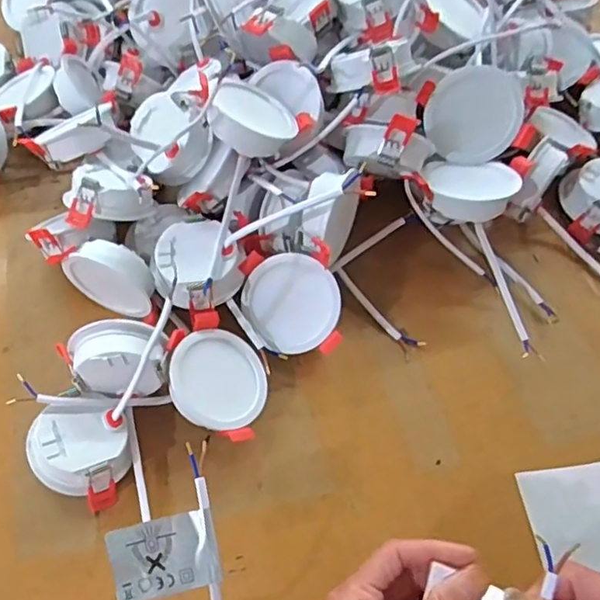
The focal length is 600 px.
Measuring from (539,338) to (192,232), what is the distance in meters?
0.284

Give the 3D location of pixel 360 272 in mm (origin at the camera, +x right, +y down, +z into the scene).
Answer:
(47, -22, 501)

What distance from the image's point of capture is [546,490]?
1.392 ft

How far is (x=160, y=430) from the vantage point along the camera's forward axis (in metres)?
0.411

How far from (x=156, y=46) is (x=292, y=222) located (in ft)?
0.680

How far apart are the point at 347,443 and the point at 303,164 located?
22.9cm

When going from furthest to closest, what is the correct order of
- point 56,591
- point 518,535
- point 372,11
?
point 372,11
point 518,535
point 56,591

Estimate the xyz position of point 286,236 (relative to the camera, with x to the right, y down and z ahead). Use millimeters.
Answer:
(-12, -48, 461)

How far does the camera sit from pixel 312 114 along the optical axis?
0.468 metres

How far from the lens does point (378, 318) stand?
48.9cm

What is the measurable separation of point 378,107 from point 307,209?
0.112 m

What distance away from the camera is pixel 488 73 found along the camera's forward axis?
502 mm

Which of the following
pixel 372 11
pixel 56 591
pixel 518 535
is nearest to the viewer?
pixel 56 591

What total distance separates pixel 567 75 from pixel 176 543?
22.33 inches

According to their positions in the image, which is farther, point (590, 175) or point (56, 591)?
point (590, 175)

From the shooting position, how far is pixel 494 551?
40.7 centimetres

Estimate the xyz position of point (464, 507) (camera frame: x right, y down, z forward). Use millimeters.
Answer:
(110, 143, 420)

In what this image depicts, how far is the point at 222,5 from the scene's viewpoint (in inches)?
19.68

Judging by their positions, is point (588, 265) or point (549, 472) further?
point (588, 265)

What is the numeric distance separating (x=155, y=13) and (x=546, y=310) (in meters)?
0.405

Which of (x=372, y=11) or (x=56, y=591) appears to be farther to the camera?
(x=372, y=11)

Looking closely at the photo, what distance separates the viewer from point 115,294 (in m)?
0.436

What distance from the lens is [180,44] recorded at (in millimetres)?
515
